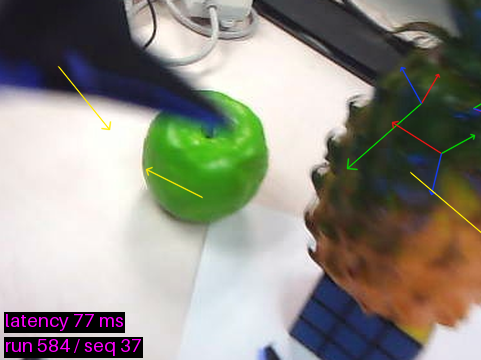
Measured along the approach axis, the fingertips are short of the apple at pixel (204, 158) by twenty-one centimetres.
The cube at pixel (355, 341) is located twenty-three centimetres from the end effector's fingertips.
